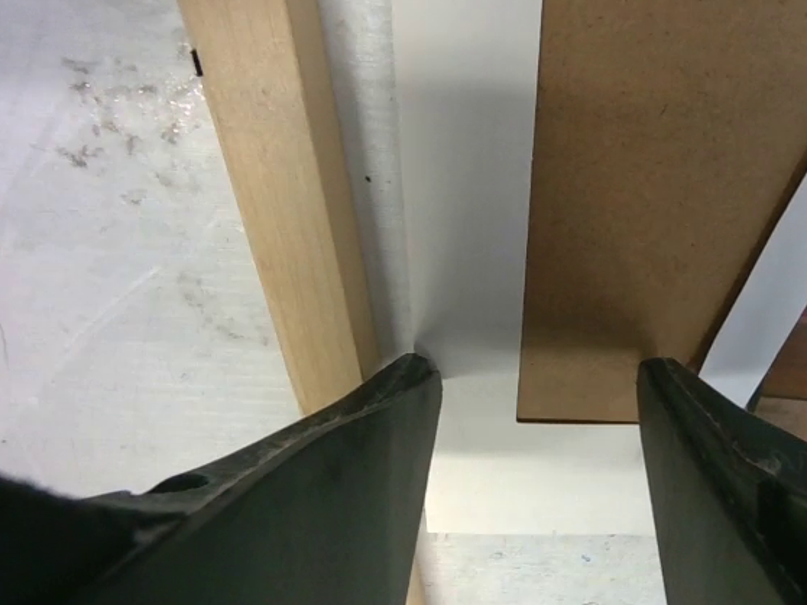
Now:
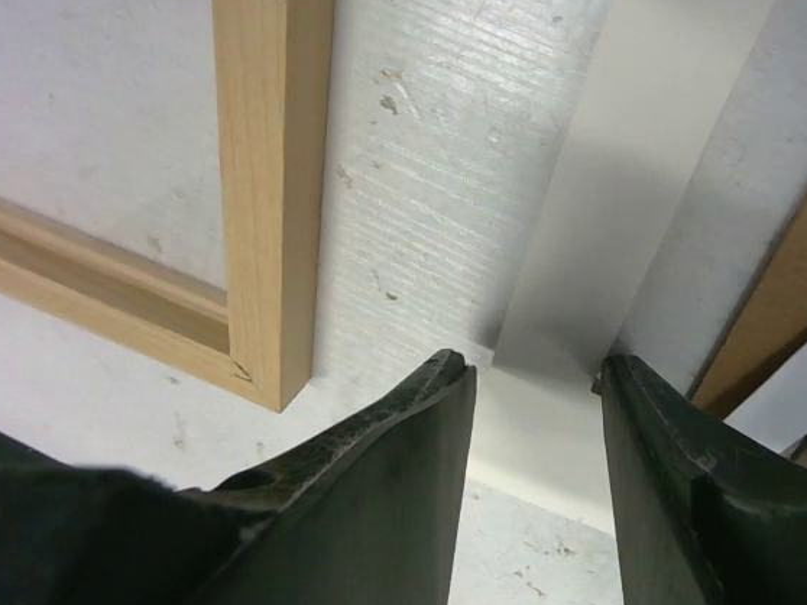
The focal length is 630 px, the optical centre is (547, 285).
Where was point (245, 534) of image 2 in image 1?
on the gripper
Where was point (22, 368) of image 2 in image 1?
out of view
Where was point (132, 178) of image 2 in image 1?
out of view
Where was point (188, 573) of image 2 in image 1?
on the gripper
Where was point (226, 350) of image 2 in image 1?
out of view
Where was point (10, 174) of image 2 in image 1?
out of view
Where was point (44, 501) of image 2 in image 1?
on the gripper
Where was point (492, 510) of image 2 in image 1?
out of view
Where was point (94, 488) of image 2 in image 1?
on the gripper
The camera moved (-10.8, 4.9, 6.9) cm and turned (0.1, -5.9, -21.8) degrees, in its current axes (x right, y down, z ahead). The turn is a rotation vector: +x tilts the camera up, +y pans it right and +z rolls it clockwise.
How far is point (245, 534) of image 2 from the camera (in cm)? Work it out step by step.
Match in image 1: it moves with the camera, so can't triangulate
Estimated depth ≈ 4.5 cm
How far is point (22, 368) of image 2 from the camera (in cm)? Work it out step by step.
Match in image 1: out of view, so can't triangulate
Estimated depth ≈ 23.1 cm
